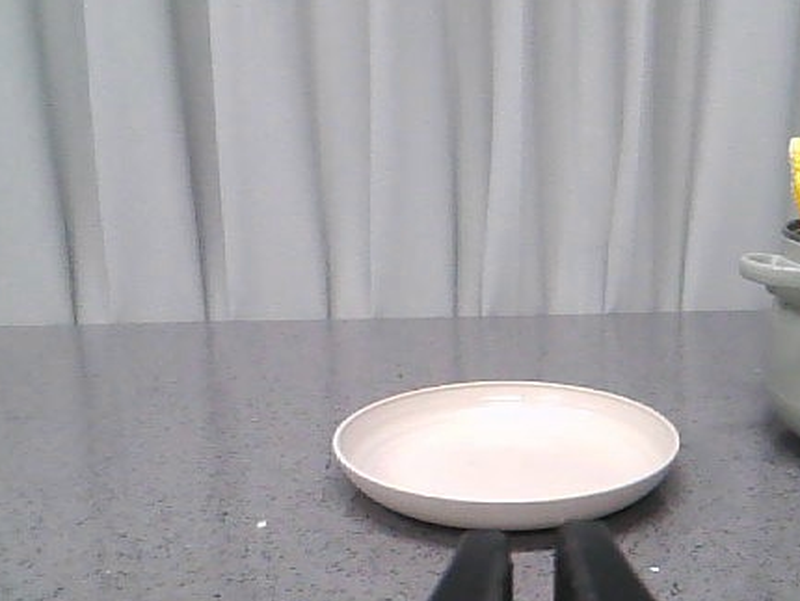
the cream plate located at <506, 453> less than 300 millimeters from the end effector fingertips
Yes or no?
no

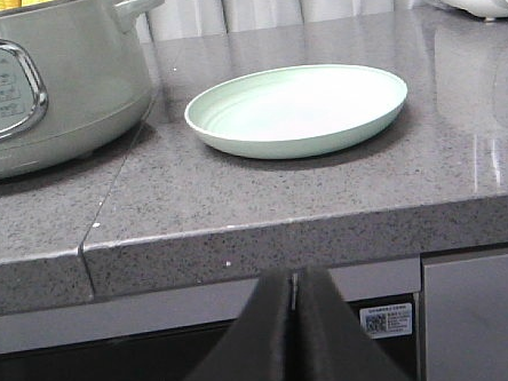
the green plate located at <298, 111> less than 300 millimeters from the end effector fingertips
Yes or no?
no

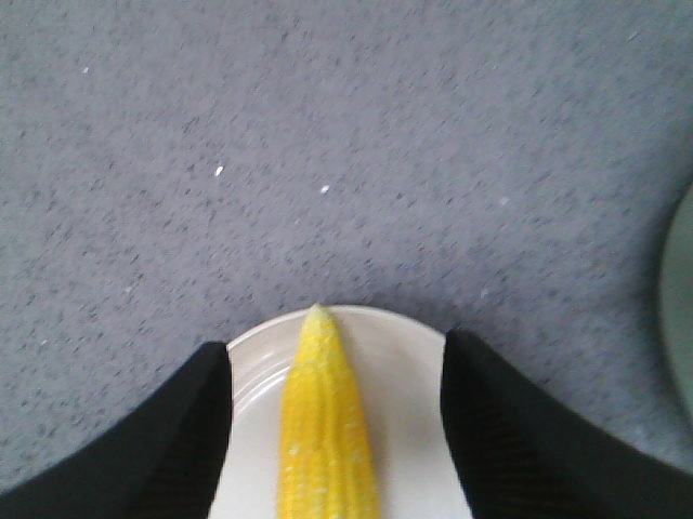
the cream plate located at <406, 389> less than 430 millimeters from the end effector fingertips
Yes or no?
yes

